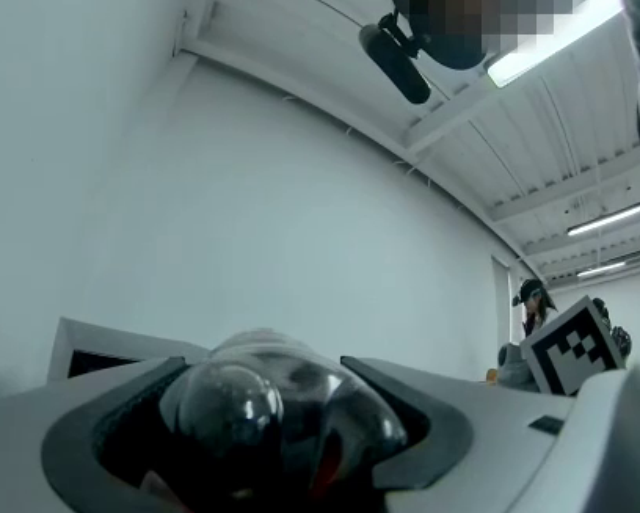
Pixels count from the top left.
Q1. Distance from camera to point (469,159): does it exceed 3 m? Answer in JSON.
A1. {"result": false}

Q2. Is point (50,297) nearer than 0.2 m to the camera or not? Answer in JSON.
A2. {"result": false}

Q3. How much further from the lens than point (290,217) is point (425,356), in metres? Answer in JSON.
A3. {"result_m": 0.50}

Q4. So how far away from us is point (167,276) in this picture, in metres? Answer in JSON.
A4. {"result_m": 0.89}

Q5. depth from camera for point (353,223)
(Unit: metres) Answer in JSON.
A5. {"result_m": 1.61}

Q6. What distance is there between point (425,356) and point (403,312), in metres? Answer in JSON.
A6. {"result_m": 0.46}

